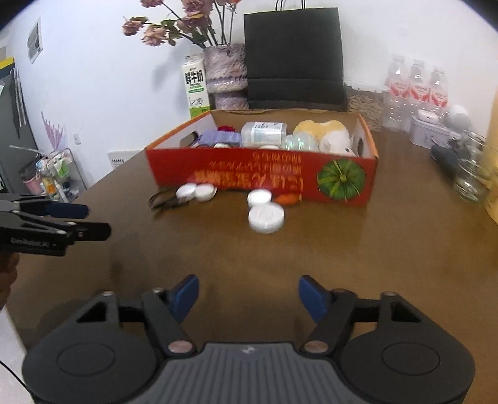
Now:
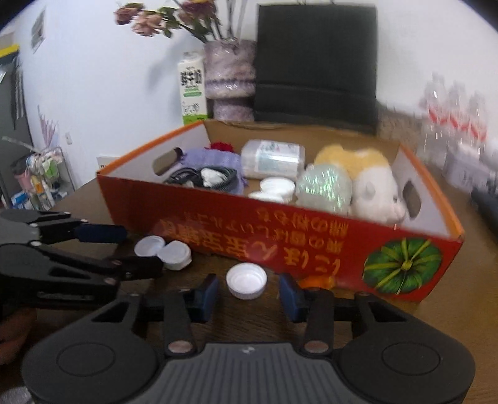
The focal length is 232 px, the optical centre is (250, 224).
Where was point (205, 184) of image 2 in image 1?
hidden
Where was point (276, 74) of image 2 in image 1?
[263, 70]
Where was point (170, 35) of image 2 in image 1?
[174, 43]
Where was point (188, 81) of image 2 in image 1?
[192, 80]
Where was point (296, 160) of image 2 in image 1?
[279, 133]
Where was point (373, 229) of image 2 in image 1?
[315, 156]
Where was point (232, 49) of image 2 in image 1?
[226, 52]
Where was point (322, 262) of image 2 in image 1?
[293, 182]
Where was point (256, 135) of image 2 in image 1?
[251, 118]
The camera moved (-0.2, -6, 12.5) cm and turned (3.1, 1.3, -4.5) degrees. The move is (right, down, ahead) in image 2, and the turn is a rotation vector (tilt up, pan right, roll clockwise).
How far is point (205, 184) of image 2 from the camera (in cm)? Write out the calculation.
Match in image 1: hidden, so can't triangulate
Depth by eye ≈ 27.7 cm
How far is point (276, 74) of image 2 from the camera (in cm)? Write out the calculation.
Match in image 1: (263, 70)
Lens distortion: too large to triangulate
Depth by eye ≈ 40.6 cm
